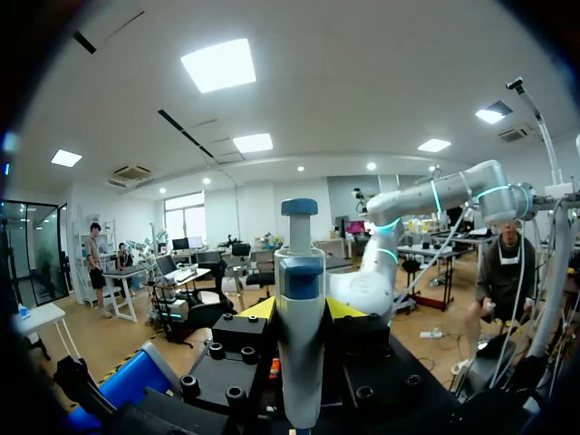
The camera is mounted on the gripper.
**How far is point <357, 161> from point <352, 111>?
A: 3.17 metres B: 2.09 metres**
B: 2.09 metres

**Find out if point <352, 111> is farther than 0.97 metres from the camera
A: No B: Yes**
B: Yes

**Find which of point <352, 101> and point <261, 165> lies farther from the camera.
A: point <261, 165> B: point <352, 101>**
A: point <261, 165>

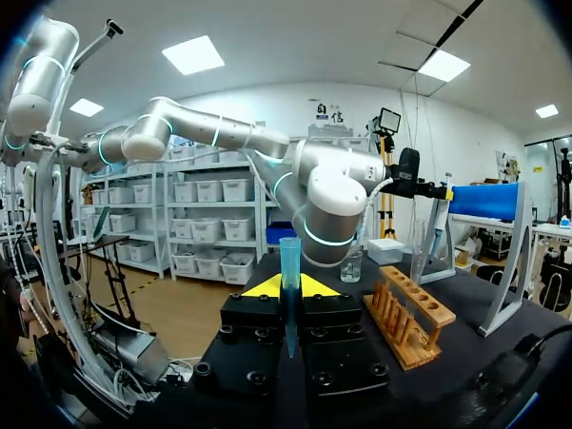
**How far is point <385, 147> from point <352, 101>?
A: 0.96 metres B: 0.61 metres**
A: 0.96 metres

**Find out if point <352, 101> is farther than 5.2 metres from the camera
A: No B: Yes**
A: No

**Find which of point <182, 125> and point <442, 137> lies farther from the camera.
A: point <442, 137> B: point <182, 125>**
A: point <442, 137>

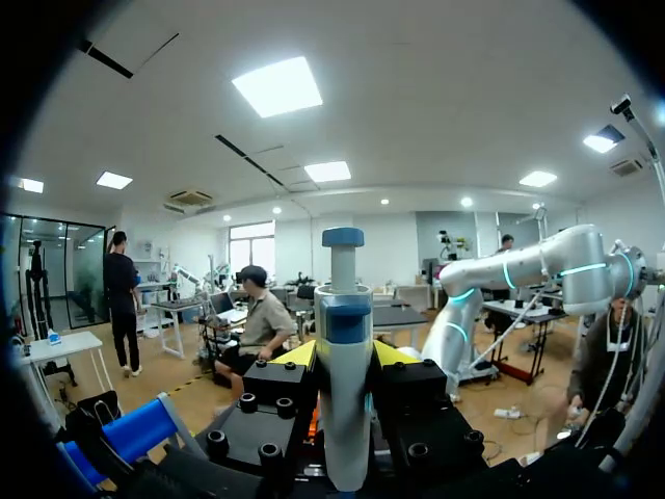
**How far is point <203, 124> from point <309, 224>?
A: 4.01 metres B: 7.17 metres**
A: 4.01 metres

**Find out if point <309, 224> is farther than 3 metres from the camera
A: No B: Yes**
B: Yes

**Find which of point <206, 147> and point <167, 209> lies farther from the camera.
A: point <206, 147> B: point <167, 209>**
B: point <167, 209>

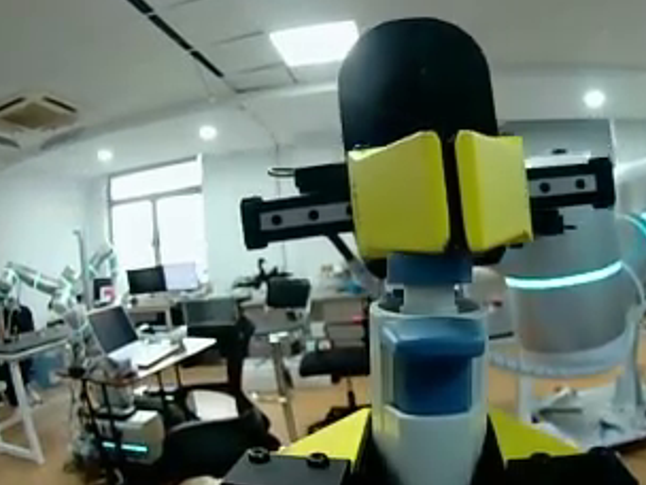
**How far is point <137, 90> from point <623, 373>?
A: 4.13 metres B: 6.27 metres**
A: 4.13 metres

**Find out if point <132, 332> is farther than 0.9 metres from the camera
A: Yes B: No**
A: Yes

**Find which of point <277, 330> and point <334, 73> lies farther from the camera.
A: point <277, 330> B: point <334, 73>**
B: point <334, 73>

